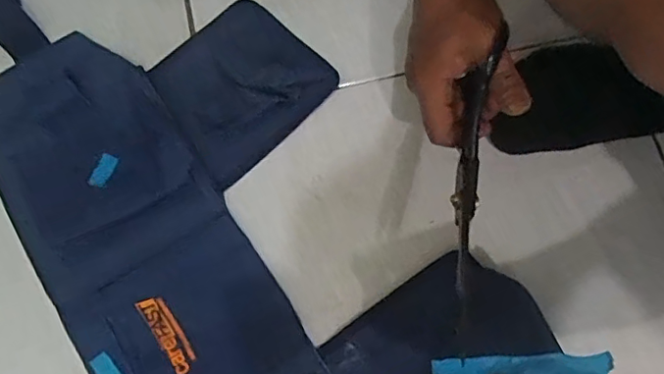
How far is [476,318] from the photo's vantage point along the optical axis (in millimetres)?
429

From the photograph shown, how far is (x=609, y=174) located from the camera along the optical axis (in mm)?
490

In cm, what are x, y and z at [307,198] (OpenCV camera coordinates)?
(-2.1, 1.1, 49.2)

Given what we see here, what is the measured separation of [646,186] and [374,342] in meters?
0.283

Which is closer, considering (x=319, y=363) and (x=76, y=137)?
(x=319, y=363)

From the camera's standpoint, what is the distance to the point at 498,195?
20.10 inches

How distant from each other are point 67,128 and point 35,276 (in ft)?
0.433

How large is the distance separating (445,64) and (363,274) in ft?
0.630

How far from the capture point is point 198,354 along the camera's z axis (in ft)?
1.494

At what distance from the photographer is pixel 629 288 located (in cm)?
45.8

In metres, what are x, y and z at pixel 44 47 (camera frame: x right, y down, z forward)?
(-0.270, -0.131, 0.534)

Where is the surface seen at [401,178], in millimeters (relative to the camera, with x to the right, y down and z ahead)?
(64, -8, 496)

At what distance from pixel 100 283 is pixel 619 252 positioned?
44.7 cm

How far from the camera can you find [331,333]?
45.8 cm

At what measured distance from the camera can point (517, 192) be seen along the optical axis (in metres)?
0.508

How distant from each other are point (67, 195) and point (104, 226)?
4.7 centimetres

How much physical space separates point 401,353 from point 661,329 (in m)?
0.222

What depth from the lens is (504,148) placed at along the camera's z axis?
493 millimetres

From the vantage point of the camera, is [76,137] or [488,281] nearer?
[488,281]

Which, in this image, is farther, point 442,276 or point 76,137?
point 76,137

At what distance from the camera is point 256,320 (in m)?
0.462
